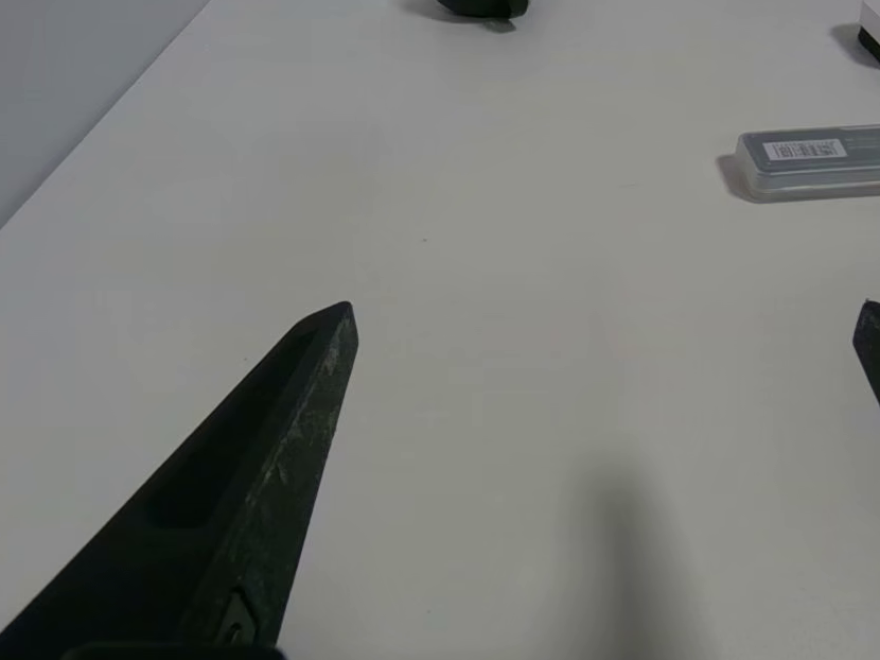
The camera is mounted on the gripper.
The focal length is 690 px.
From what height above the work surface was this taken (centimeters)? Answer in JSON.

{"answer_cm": 18.0}

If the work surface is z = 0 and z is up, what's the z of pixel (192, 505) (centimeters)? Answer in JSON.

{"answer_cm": 11.2}

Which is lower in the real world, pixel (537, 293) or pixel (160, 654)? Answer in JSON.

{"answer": "pixel (537, 293)"}

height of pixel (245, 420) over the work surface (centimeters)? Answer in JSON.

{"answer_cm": 10.9}

